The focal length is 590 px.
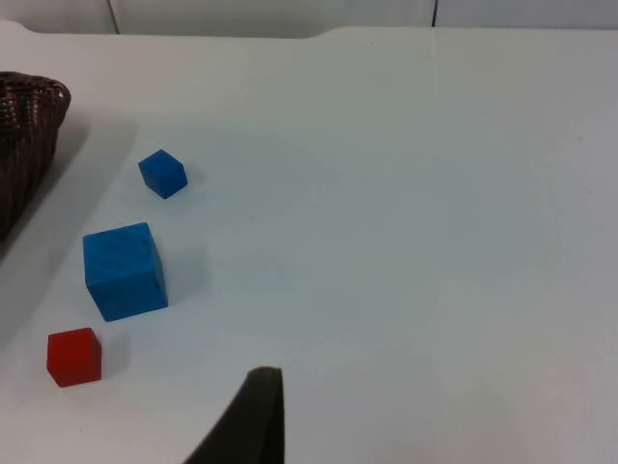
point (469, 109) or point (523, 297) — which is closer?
point (523, 297)

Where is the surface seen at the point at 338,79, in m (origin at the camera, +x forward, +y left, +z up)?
(0.664, -0.034, 0.190)

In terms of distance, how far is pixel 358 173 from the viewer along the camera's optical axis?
56.4 centimetres

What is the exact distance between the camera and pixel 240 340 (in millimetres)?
447

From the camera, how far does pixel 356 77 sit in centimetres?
66.6

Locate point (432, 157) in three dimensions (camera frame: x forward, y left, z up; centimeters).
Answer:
(57.7, -12.1, 9.0)

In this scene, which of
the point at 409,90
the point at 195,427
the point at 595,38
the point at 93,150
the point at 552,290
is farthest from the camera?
the point at 595,38

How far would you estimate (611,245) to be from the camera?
1.642 ft

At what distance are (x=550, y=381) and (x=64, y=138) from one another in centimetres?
50.5

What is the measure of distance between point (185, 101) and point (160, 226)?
0.186 meters

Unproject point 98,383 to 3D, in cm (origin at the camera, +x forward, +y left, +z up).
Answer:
(42.7, 15.0, -9.7)

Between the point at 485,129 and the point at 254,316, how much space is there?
31.7 cm

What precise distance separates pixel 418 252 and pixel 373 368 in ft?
0.390

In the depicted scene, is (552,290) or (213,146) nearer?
(552,290)

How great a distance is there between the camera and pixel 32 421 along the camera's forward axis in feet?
1.342

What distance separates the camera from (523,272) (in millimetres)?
483

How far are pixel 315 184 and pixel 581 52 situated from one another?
0.376 metres

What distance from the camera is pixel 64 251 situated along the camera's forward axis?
0.509 meters

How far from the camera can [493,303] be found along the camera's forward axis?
46.4cm

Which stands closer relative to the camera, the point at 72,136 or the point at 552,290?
the point at 552,290

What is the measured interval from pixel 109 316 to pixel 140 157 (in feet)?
0.639

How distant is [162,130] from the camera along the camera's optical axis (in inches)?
24.12

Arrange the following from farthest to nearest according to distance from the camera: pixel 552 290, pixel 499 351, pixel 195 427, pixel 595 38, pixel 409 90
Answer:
1. pixel 595 38
2. pixel 409 90
3. pixel 552 290
4. pixel 499 351
5. pixel 195 427
